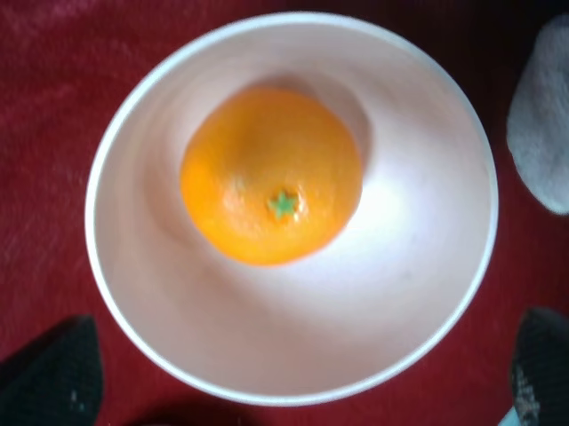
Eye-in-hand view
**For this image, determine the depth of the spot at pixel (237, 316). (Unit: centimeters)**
24.8 cm

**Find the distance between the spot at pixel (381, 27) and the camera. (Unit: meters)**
0.244 m

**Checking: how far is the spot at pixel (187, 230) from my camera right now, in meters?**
0.244 m

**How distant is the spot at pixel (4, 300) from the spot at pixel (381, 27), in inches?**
8.6 in

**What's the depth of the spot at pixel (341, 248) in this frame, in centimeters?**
26.5 cm

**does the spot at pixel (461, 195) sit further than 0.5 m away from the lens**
Nope

